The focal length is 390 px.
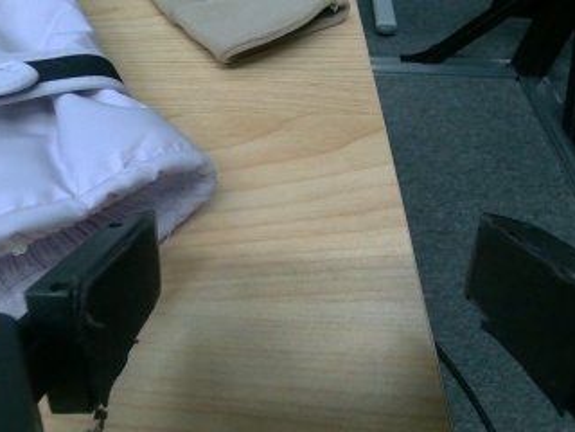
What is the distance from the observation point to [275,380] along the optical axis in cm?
10.6

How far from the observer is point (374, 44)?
1308 mm

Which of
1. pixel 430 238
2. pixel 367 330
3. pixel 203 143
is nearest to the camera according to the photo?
pixel 367 330

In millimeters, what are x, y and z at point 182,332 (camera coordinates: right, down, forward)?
(-31, 34, 114)

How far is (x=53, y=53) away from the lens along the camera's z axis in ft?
0.425

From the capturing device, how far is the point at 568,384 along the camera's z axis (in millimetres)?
66

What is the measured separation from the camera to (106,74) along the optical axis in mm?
126

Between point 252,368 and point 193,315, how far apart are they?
24mm

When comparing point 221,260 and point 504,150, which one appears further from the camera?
point 504,150

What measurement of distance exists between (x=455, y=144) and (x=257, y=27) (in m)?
0.961

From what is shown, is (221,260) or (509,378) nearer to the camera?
(221,260)

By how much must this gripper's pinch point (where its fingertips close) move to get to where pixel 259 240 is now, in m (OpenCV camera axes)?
(-0.014, 0.000, 0.020)

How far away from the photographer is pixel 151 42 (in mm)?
202

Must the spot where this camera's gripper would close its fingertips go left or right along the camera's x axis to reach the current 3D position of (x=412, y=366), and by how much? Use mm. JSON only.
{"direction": "right", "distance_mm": 30}

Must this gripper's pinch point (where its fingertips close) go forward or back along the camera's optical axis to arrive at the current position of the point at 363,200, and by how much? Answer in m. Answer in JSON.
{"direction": "forward", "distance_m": 0.030}

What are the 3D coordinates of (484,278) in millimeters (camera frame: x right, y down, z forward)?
(44, 14, 88)

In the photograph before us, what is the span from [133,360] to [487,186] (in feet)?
3.274

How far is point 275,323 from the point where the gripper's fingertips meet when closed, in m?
0.025

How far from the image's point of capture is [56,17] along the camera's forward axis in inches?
5.97

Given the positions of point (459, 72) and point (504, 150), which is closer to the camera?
point (504, 150)

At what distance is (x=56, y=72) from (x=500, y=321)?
0.139 meters

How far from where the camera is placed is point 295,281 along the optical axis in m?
0.123

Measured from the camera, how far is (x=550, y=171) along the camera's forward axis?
989 mm

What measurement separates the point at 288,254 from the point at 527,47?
4.438ft

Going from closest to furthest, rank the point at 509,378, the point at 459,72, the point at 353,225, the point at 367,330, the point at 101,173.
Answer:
the point at 101,173 → the point at 367,330 → the point at 353,225 → the point at 509,378 → the point at 459,72

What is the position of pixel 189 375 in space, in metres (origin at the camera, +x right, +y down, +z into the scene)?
(-0.027, 0.044, 0.107)

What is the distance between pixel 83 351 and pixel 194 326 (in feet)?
0.177
